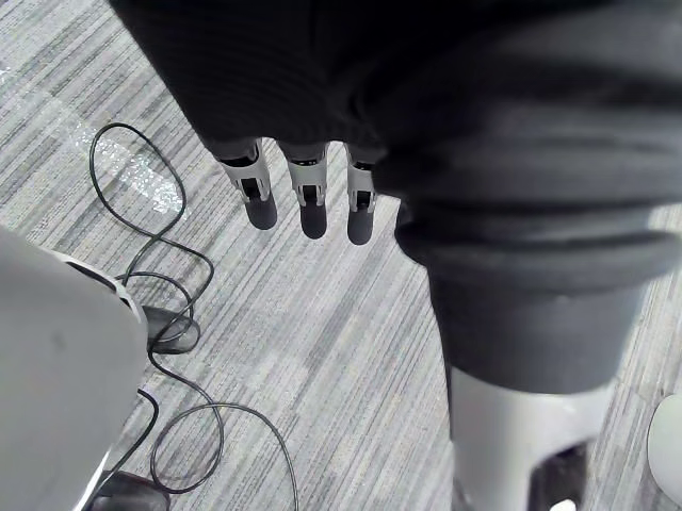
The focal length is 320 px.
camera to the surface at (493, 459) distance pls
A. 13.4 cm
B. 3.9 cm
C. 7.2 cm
C
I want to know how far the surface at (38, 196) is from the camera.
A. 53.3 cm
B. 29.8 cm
A
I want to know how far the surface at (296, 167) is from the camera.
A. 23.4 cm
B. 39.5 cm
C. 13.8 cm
C
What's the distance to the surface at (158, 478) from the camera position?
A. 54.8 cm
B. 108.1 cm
A
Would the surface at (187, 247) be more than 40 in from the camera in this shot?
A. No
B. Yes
A
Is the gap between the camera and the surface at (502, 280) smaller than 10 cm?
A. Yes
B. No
A
